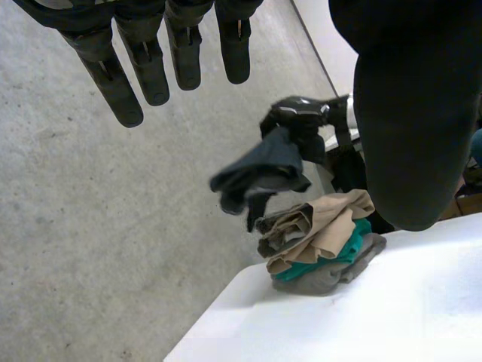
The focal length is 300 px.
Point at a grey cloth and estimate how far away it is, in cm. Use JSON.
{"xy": [324, 279], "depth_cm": 56.5}
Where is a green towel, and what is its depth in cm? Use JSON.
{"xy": [347, 256], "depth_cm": 57.4}
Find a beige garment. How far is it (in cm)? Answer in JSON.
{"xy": [335, 210], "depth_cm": 56.2}
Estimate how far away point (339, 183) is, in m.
1.89
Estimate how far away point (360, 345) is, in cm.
42.7
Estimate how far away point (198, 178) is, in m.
0.96
